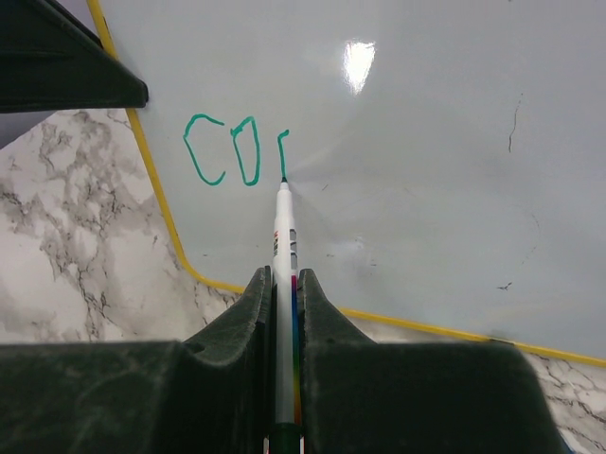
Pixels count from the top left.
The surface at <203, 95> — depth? 18.5cm
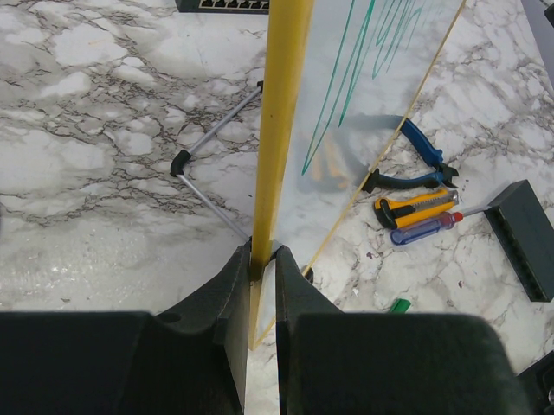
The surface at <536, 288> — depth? 48.4cm
